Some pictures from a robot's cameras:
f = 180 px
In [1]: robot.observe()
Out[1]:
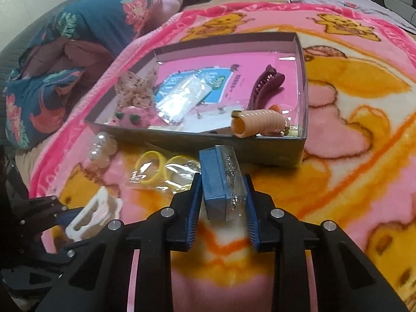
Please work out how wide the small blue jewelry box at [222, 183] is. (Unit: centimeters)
2.5 cm
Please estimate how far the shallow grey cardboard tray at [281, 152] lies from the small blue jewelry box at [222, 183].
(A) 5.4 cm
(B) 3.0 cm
A
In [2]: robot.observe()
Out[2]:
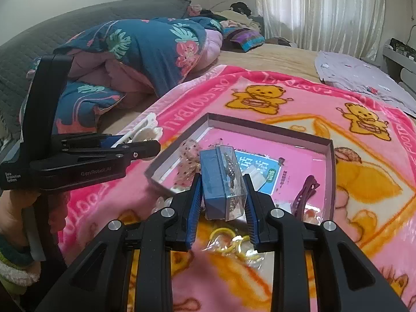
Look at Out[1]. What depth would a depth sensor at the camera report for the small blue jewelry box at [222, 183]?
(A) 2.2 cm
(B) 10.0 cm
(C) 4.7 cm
B
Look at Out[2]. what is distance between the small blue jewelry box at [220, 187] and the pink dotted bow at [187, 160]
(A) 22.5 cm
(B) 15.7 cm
A
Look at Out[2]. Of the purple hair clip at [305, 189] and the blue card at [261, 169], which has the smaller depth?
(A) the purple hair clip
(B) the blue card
A
